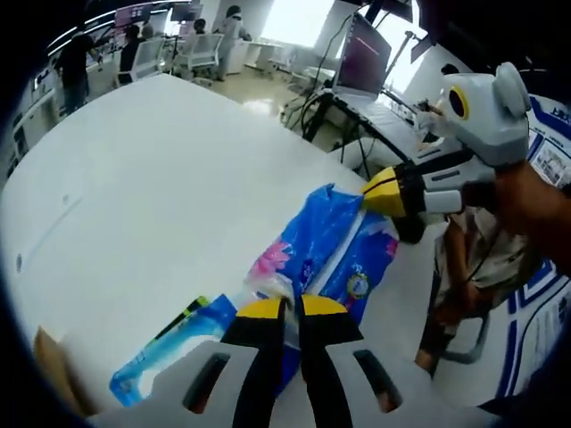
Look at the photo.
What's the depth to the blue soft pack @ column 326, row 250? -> approx. 126 millimeters
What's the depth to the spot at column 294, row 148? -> approx. 377 millimeters
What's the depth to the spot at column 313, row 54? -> approx. 2777 millimeters
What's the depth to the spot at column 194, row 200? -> approx. 233 millimeters
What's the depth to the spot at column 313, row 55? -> approx. 2794 millimeters
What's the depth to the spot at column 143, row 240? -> approx. 176 millimeters
